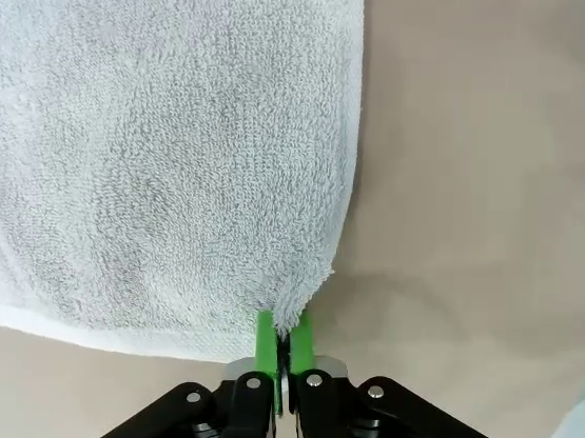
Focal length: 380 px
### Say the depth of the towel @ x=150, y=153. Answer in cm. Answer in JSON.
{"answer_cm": 14}

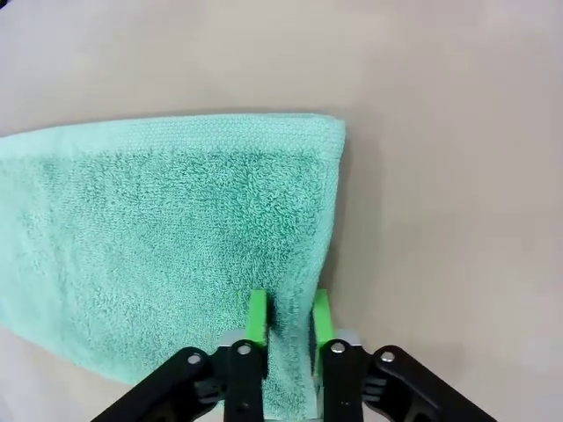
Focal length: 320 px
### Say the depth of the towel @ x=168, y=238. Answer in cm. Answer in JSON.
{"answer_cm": 15}

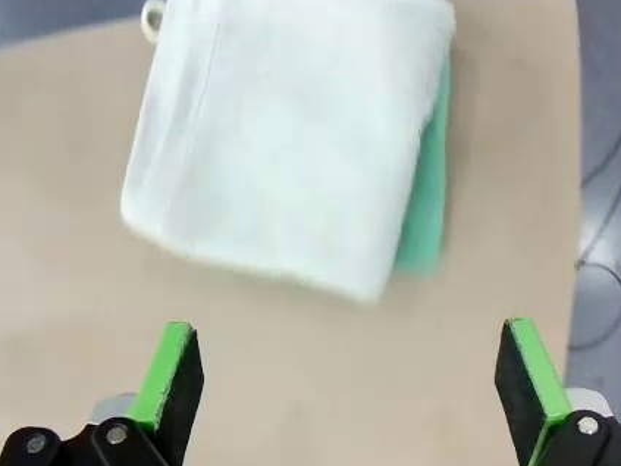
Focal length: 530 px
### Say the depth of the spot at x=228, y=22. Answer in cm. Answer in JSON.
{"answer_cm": 31}

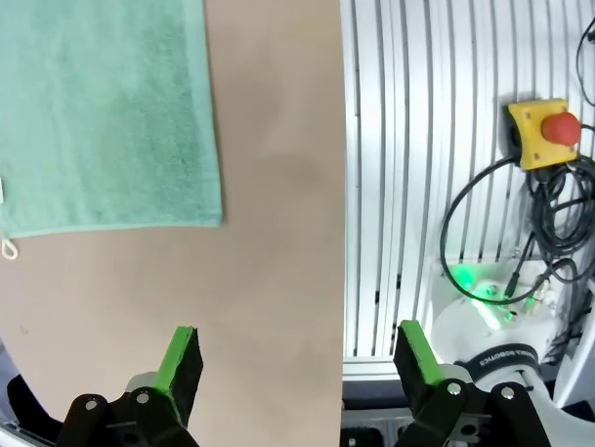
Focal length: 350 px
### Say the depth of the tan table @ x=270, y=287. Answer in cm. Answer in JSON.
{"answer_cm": 35}

